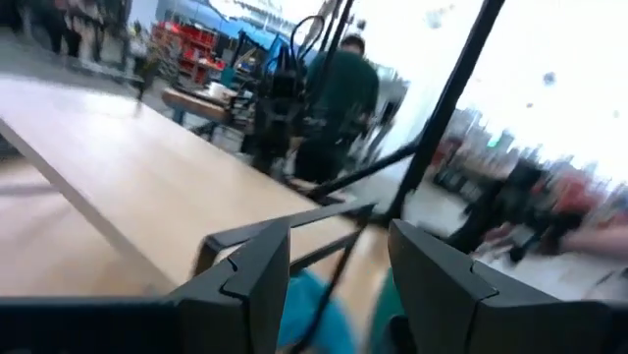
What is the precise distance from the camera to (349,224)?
29.6 centimetres

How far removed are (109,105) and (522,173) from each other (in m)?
0.862

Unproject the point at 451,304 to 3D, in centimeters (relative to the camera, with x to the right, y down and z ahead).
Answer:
(2.9, 2.7, 6.8)

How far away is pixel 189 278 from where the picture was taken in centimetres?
15.4

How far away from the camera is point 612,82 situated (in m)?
2.432

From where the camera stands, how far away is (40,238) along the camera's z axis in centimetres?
34.2

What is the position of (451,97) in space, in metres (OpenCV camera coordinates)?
(0.313, -0.189, 0.730)

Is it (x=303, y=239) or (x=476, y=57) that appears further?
(x=476, y=57)

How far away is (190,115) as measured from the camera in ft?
5.896

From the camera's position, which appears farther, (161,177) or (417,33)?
(417,33)

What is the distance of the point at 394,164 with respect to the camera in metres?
0.760

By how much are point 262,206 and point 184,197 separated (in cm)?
6.4

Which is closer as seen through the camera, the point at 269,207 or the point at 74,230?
the point at 269,207

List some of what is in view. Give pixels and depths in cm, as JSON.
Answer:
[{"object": "person", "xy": [338, 88], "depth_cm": 191.6}]

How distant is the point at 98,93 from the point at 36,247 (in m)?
0.216

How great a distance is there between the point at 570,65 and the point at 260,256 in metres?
3.323

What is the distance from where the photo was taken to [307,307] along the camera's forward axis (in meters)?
0.330

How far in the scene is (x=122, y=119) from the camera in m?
0.365
